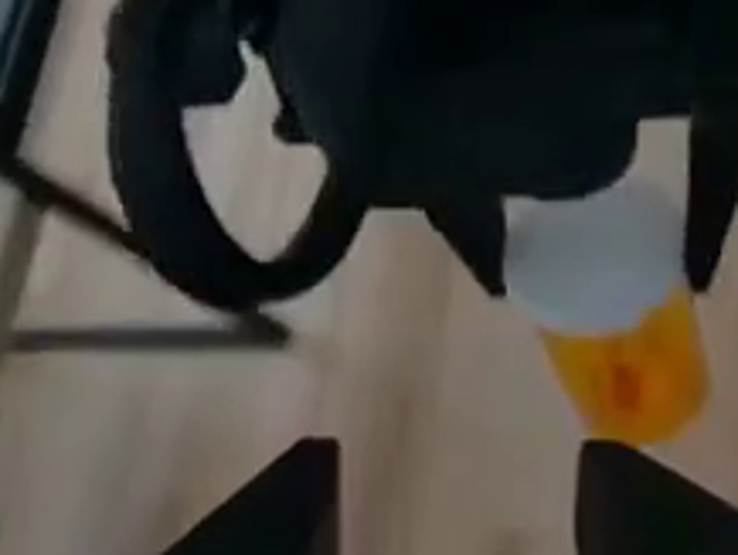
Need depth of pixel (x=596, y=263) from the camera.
Roughly 25.4 centimeters from the viewpoint.

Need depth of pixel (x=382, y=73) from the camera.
Roughly 15.6 centimeters from the viewpoint.

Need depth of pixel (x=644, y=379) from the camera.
Roughly 27.5 centimeters from the viewpoint.

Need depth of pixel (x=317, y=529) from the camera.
Roughly 8.5 centimeters from the viewpoint.

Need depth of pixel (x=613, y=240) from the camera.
Roughly 25.4 centimeters from the viewpoint.

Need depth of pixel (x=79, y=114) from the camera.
Roughly 57.9 centimeters from the viewpoint.

